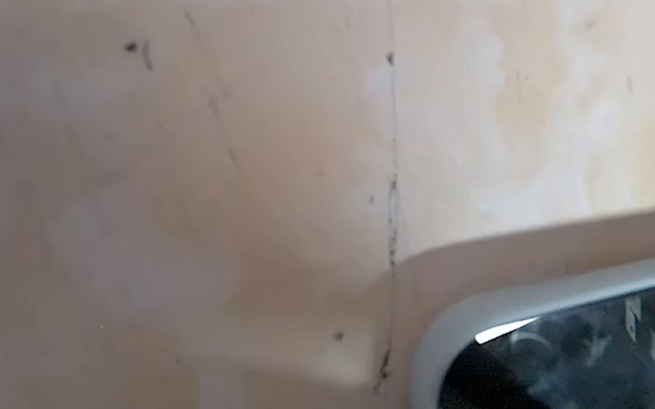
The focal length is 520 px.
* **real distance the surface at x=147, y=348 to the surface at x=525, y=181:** 6.9 centimetres
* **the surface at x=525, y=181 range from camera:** 9.5 centimetres
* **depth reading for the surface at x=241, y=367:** 9.5 centimetres
